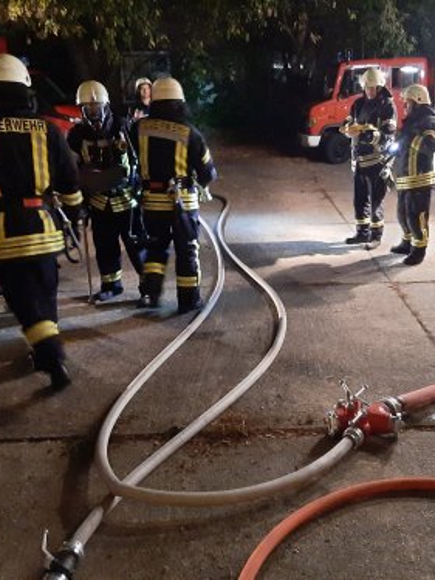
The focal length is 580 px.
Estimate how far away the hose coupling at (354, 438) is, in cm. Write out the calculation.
Endpoints: (346, 428), (363, 444)
True size ≈ 11.0 cm
Size in the image = sqrt((363 - 346)^2 + (444 - 428)^2) = 23 px
Distance from the camera = focal length * true size / size in the image = 580 * 11.0 / 23 = 277.4 cm
